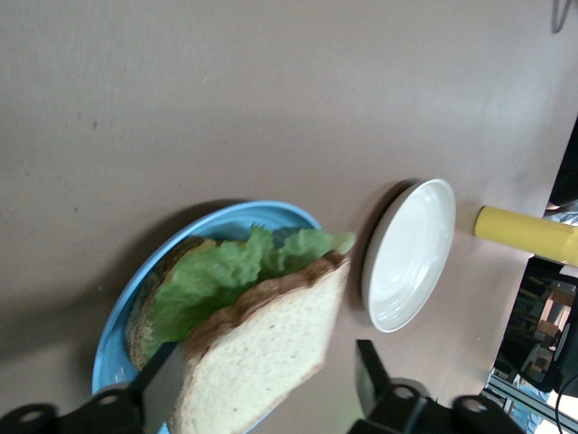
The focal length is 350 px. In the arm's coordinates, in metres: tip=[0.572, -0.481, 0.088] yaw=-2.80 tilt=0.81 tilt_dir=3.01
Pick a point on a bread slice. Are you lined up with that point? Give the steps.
Bread slice: at (259, 345)
Spot straight below the gripper: (241, 329)
Gap right in the image ≈ 0.010 m
Gap up in the image ≈ -0.019 m
Image right, in the arm's axes = (cos(yaw), sin(yaw)) = (cos(-2.80), sin(-2.80)) = (-0.942, -0.335)
Image up, in the arm's axes = (-sin(yaw), cos(yaw)) = (0.335, -0.942)
Move = gap right × image right + gap up × image up = 0.010 × (-0.942, -0.335) + (-0.019) × (0.335, -0.942) = (-0.016, 0.015) m
Goal = tip + move = (0.572, -0.481) + (-0.016, 0.015) = (0.556, -0.466) m
Distance to move = √((-0.016)² + 0.015²) = 0.022 m
Lined up (within 0.02 m)? 0.022 ≥ 0.02, so no
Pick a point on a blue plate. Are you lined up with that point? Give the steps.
Blue plate: at (228, 223)
Spot straight below the gripper: (241, 329)
Gap right in the image ≈ 0.040 m (measured parallel to the ground, though from here the point appears left of the landing spot)
Gap up in the image ≈ 0.024 m
Image right, in the arm's axes = (cos(yaw), sin(yaw)) = (cos(-2.80), sin(-2.80)) = (-0.942, -0.335)
Image up, in the arm's axes = (-sin(yaw), cos(yaw)) = (0.335, -0.942)
Move = gap right × image right + gap up × image up = 0.040 × (-0.942, -0.335) + 0.024 × (0.335, -0.942) = (-0.030, -0.036) m
Goal = tip + move = (0.572, -0.481) + (-0.030, -0.036) = (0.542, -0.517) m
Distance to move = √((-0.030)² + (-0.036)²) = 0.047 m
Lined up (within 0.02 m)? 0.047 ≥ 0.02, so no
